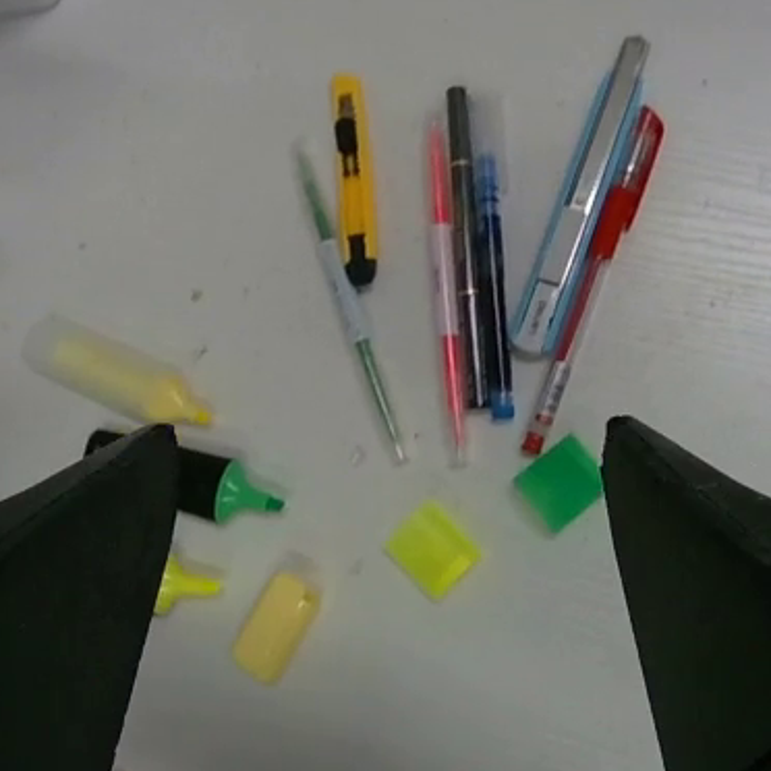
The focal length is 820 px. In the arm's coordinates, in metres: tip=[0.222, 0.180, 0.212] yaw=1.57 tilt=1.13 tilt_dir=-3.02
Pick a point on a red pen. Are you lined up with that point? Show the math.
Red pen: pixel (624, 195)
Going straight down, the gripper lands at: (525, 487)
Gap right in the image ≈ 0.046 m
Gap up in the image ≈ 0.114 m
Image right, in the arm's axes = (cos(yaw), sin(yaw)) = (cos(1.57), sin(1.57)) = (0.001, 1.000)
Image up, in the arm's axes = (-sin(yaw), cos(yaw)) = (-1.000, 0.001)
Move = gap right · image right + gap up · image up = 0.046 · (0.001, 1.000) + 0.114 · (-1.000, 0.001) = (-0.114, 0.046) m
Target = tip + move = (0.222, 0.180) + (-0.114, 0.046) = (0.108, 0.226) m
Distance to move = √((-0.114)² + 0.046²) = 0.123 m
Lined up (within 0.02 m)? 0.123 ≥ 0.02, so no
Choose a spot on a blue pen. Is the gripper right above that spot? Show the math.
Blue pen: pixel (486, 123)
Going straight down, the gripper lands at: (525, 487)
Gap right in the image ≈ -0.010 m
Gap up in the image ≈ 0.156 m
Image right, in the arm's axes = (cos(yaw), sin(yaw)) = (cos(1.57), sin(1.57)) = (0.001, 1.000)
Image up, in the arm's axes = (-sin(yaw), cos(yaw)) = (-1.000, 0.001)
Move = gap right · image right + gap up · image up = -0.010 · (0.001, 1.000) + 0.156 · (-1.000, 0.001) = (-0.156, -0.010) m
Target = tip + move = (0.222, 0.180) + (-0.156, -0.010) = (0.066, 0.170) m
Distance to move = √((-0.156)² + (-0.010)²) = 0.156 m
Lined up (within 0.02 m)? 0.156 ≥ 0.02, so no
